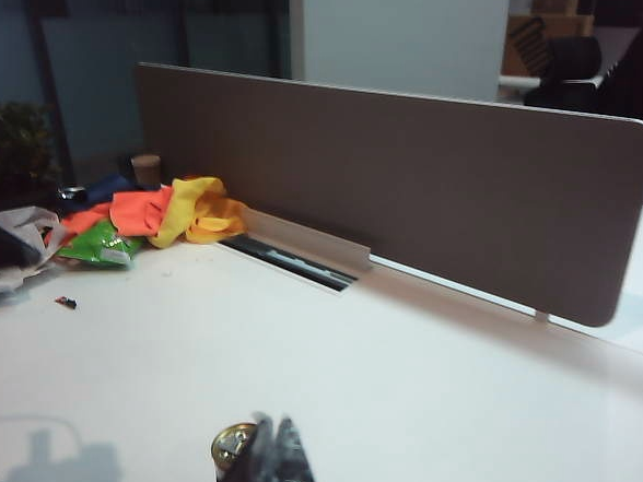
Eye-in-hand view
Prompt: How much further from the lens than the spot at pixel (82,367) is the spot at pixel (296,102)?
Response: 0.236 m.

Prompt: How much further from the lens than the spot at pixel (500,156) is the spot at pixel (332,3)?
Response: 0.784 m.

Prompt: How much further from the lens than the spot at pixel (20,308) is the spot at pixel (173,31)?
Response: 2.501 m.

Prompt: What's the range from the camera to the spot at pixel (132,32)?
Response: 3.215 m.

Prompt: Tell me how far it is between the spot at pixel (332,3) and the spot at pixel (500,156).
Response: 1.022 m.

